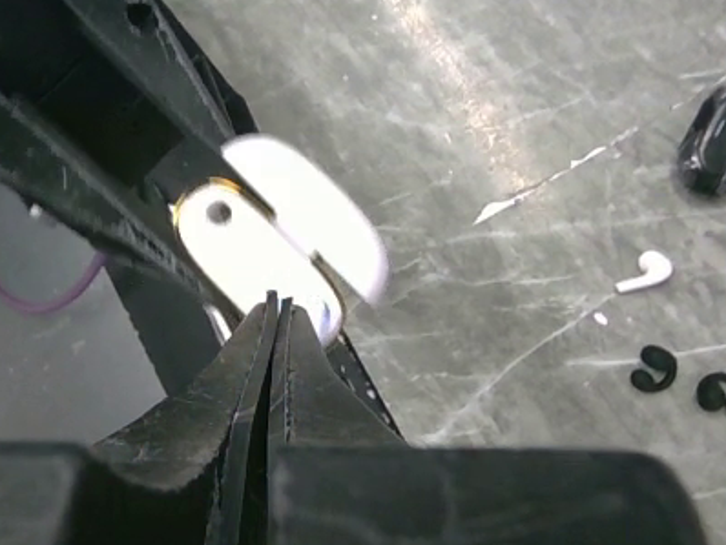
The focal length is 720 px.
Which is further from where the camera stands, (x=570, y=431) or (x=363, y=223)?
(x=570, y=431)

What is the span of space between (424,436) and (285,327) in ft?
1.05

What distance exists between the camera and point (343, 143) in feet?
1.50

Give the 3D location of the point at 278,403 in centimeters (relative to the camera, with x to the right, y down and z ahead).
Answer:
(-1.1, 1.7, 9.4)

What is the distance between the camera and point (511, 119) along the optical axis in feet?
1.46

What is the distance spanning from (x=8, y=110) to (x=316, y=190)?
84 mm

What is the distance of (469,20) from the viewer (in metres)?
0.45

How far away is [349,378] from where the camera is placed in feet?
1.45

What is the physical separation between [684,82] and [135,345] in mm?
375

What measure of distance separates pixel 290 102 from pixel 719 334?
290 mm

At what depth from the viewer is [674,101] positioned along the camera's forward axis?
0.43 metres

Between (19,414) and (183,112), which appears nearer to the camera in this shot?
(183,112)

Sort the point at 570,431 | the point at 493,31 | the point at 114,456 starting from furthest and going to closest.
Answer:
the point at 493,31 > the point at 570,431 > the point at 114,456

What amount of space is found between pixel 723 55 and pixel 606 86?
2.66 inches

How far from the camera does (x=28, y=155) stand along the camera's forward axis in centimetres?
18.2

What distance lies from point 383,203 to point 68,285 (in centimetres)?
21.9

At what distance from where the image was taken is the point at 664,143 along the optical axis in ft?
1.42

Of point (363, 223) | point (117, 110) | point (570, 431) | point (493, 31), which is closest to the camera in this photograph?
point (363, 223)

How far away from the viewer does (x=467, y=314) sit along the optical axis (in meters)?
0.44

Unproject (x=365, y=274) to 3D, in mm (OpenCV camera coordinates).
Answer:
(0, 0, 172)

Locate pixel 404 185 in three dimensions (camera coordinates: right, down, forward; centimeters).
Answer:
(2.5, -5.5, 45.0)

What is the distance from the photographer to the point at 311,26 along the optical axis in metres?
0.47

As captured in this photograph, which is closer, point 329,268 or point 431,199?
point 329,268
